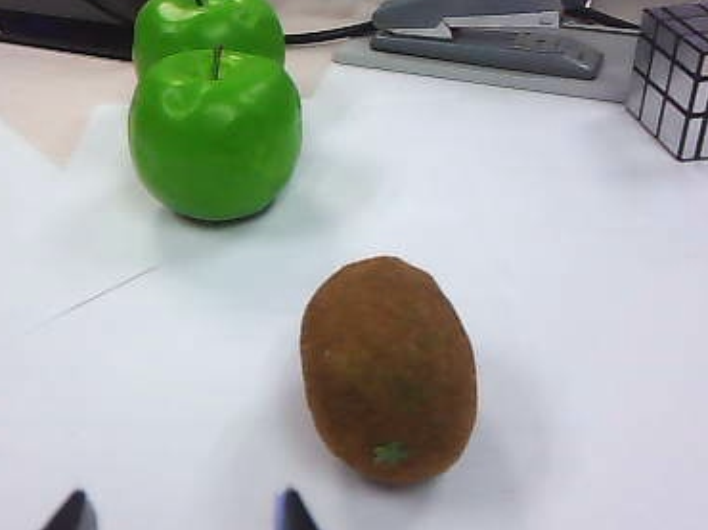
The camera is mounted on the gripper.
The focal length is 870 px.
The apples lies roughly 27.2 centimeters from the fingertips.
